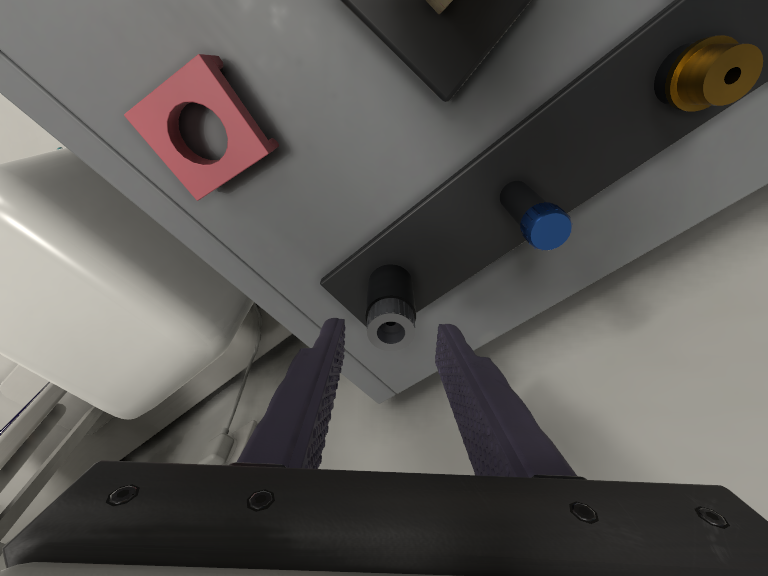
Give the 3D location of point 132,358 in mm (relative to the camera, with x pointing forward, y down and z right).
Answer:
(349, 68, -244)

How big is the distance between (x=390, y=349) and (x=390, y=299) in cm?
3.0

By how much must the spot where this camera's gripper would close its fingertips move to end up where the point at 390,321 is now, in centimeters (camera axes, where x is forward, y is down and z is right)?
(0.0, -1.1, 0.0)

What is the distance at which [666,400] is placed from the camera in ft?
0.646

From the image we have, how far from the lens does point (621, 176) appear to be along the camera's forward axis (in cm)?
21.7

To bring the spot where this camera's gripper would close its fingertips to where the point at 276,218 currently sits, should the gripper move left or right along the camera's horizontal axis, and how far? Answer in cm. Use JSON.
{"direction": "left", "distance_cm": 7.6}

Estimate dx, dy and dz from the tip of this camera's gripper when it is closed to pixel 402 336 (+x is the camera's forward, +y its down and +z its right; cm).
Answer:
(0.9, -0.1, 0.7)

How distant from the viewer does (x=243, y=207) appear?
0.238 metres

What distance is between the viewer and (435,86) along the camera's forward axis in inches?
7.35

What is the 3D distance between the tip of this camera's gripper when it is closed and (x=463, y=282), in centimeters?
8.8

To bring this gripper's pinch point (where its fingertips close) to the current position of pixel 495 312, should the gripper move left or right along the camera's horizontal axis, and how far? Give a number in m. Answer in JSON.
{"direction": "right", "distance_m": 0.083}

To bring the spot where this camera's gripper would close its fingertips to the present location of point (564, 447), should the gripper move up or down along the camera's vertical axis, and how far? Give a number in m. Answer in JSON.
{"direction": "down", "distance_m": 0.065}

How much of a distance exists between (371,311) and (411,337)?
0.028m

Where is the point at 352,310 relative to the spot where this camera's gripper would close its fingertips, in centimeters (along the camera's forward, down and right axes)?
(6.5, -1.3, -2.7)

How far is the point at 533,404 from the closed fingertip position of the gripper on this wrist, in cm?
11.9

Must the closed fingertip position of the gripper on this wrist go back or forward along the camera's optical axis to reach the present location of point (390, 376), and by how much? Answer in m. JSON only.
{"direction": "forward", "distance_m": 0.111}

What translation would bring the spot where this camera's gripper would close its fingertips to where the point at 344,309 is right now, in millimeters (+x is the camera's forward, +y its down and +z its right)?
(74, -14, -34)

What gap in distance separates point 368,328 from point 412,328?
25 millimetres

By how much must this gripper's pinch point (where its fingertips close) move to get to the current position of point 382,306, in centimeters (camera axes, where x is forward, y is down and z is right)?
(0.5, -1.9, -0.5)

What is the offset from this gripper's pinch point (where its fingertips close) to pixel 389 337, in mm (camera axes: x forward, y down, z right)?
(14, 0, 0)
